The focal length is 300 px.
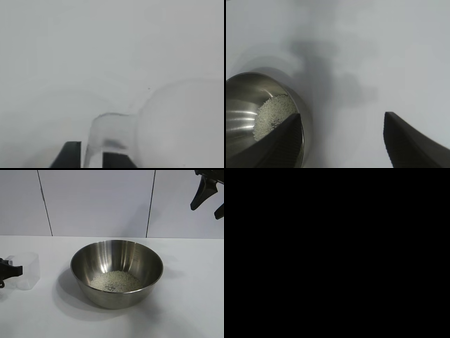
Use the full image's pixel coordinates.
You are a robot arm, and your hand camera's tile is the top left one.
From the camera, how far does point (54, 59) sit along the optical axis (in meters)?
0.266

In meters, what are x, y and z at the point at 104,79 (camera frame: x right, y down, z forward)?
(-0.006, -0.003, 0.255)

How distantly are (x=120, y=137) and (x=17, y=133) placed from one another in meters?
0.074

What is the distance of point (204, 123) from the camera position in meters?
0.233

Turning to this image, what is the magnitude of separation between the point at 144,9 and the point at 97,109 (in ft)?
0.486

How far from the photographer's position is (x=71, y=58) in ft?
0.884

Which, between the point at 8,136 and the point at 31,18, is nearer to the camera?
the point at 8,136

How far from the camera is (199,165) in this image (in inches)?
8.30

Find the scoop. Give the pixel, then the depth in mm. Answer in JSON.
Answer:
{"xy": [185, 129], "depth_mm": 229}

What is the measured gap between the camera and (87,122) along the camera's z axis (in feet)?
0.735

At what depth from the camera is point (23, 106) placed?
9.01 inches

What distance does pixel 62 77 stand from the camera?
9.93 inches

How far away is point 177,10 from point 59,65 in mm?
150

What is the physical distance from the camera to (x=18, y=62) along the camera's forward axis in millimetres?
260

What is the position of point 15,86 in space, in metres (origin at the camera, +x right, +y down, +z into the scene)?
(-0.077, 0.002, 0.241)

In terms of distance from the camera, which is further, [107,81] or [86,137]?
[107,81]

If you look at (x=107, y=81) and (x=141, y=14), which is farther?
(x=141, y=14)

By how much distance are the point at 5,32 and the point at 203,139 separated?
0.199 meters
